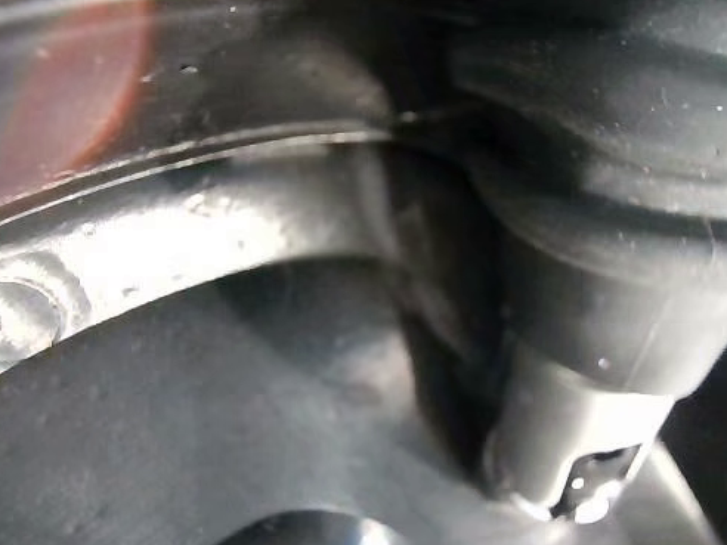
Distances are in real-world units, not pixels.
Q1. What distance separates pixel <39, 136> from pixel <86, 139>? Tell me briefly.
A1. Straight-line distance, pixel <39, 136> to pixel <86, 139>: 0.2 inches.

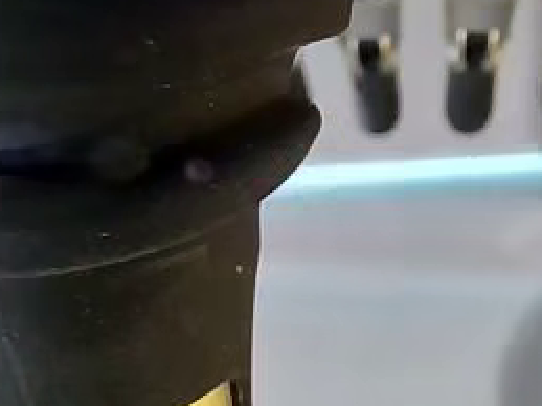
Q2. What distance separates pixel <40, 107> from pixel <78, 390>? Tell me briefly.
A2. Straight-line distance, pixel <40, 107> to pixel <78, 390>: 1.3 inches.

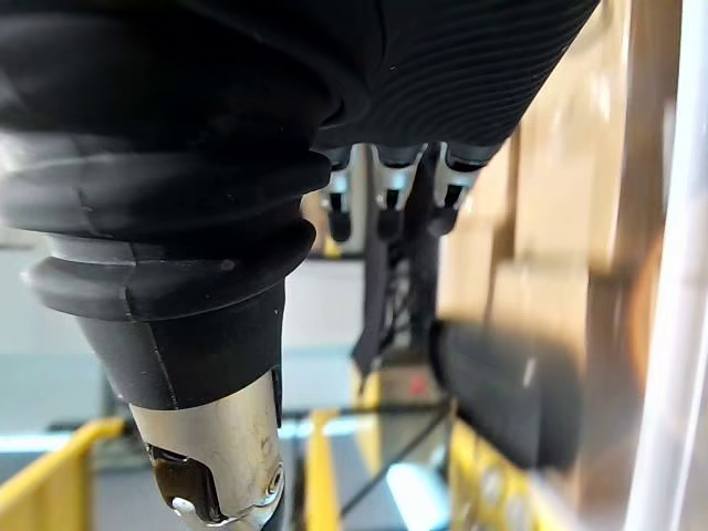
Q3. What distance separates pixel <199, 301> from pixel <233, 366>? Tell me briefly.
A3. Straight-line distance, pixel <199, 301> to pixel <233, 366>: 0.8 inches.

